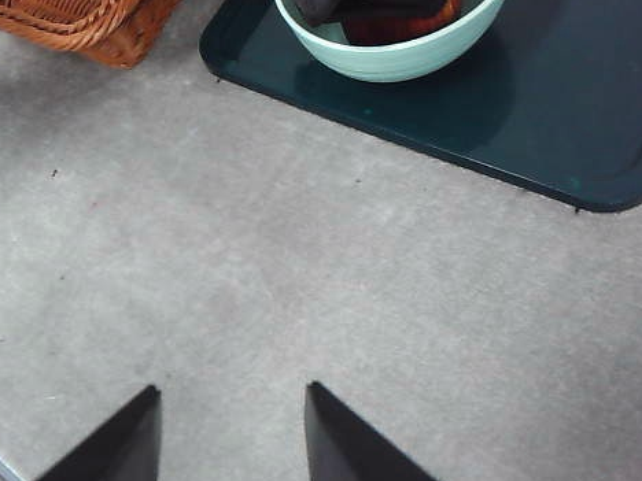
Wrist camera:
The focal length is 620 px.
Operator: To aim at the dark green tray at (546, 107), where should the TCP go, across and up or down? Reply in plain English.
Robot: The alignment correction needed for the dark green tray in the gripper's own frame is 155 millimeters right and 29 millimeters up.
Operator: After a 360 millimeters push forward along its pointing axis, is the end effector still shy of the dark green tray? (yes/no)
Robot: No
